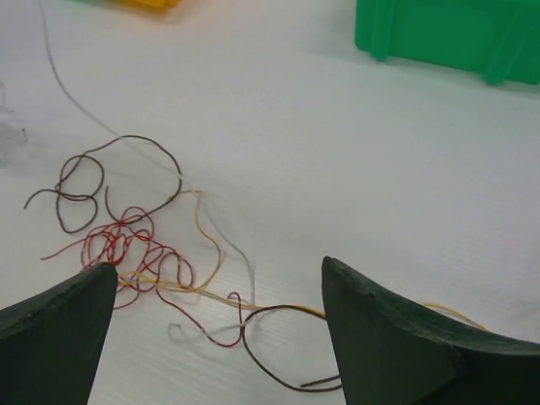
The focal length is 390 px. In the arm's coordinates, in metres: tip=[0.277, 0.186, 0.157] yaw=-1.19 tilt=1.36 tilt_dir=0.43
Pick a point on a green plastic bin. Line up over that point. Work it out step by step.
Green plastic bin: pixel (476, 27)
Spot straight below the gripper: (273, 334)
Offset right in the picture ≈ 0.166 m
Offset up in the picture ≈ 0.192 m
Picture right, in the arm's axes = (cos(yaw), sin(yaw)) = (cos(-1.19), sin(-1.19)) = (0.372, -0.928)
Picture up, in the arm's axes = (-sin(yaw), cos(yaw)) = (0.928, 0.372)
Move = offset right * picture right + offset up * picture up = 0.166 * (0.372, -0.928) + 0.192 * (0.928, 0.372) = (0.240, -0.083) m
New position = tip + move = (0.277, 0.186) + (0.240, -0.083) = (0.517, 0.103) m
Length of the move = sqrt(0.240^2 + (-0.083)^2) = 0.254 m
Lined up before moving (within 0.02 m)? 0.254 >= 0.02, so no
